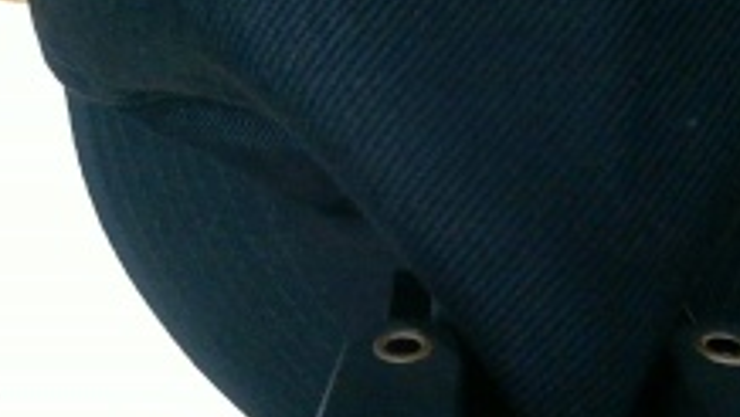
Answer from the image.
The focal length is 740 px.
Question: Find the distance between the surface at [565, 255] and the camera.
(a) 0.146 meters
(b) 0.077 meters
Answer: b

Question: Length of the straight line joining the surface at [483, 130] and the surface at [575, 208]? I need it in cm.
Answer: 1.3 centimeters.

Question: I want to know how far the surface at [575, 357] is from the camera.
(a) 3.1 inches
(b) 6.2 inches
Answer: a

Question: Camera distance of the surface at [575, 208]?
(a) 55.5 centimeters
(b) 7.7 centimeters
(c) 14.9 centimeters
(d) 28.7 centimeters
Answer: b

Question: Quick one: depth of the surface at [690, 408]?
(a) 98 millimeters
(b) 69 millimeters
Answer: b

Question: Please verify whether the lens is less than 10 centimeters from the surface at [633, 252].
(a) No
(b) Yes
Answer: b

